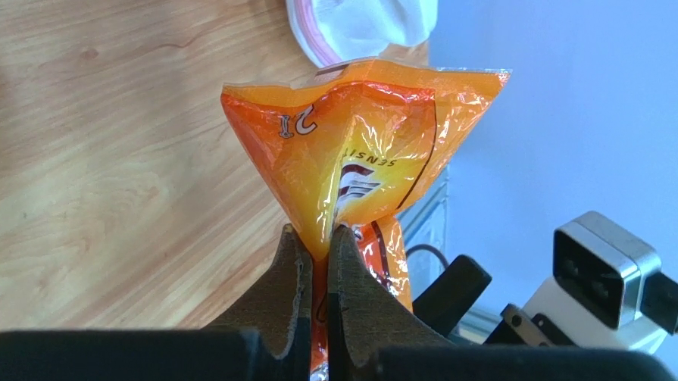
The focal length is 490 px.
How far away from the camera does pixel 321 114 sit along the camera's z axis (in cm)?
11.5

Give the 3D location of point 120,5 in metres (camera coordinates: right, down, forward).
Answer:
(-0.114, -0.096, 0.247)

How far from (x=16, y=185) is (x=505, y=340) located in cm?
26.5

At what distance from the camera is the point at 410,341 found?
0.07 metres

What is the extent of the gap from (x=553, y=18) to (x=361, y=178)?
1.705ft

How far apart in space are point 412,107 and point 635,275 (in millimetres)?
165

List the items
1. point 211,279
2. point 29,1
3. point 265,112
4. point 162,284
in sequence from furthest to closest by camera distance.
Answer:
1. point 211,279
2. point 162,284
3. point 29,1
4. point 265,112

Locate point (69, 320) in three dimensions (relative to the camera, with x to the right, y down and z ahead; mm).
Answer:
(-149, 72, 268)

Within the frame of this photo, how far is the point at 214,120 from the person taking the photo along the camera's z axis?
322 mm

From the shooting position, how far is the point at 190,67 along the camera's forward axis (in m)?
0.29

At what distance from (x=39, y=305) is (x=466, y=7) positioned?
535mm

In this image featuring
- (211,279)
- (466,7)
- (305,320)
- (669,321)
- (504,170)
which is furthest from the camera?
(504,170)

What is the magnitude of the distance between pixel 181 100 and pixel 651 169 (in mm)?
546

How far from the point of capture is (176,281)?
33.1 cm

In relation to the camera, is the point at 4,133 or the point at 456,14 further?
the point at 456,14

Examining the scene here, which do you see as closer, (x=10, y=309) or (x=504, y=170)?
(x=10, y=309)

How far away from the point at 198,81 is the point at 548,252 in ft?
1.95

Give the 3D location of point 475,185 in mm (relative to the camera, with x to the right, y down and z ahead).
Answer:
(199, -8, 726)

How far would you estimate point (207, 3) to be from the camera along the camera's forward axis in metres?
0.29

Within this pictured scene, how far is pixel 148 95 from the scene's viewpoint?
275mm

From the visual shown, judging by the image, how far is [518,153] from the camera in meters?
0.66

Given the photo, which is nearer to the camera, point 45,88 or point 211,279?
point 45,88

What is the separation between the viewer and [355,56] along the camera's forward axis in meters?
0.38
